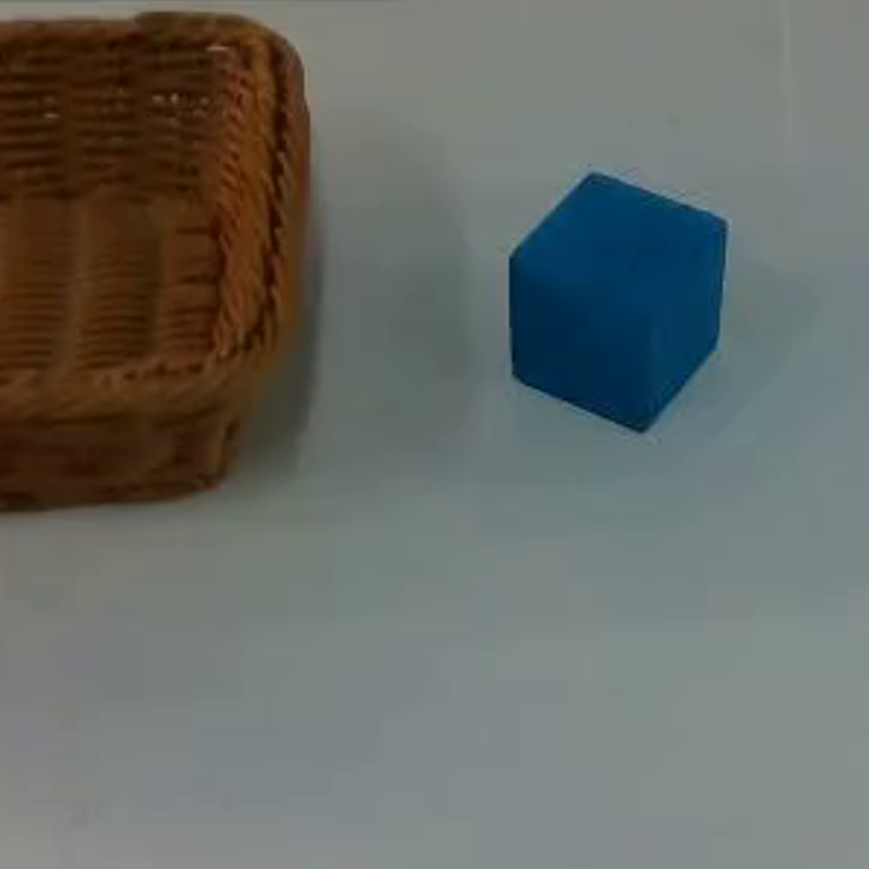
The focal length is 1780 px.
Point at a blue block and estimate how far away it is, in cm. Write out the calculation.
Location: (615, 279)
Edges: (576, 402), (652, 193)
Size in the image = √((652 − 576)² + (402 − 193)²) = 222 px
True size ≈ 6.7 cm
Depth = focal length × true size / size in the image = 1780 × 6.7 / 222 = 53.7 cm
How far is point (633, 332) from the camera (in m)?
0.525
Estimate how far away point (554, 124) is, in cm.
65.9
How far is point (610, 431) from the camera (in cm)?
55.6
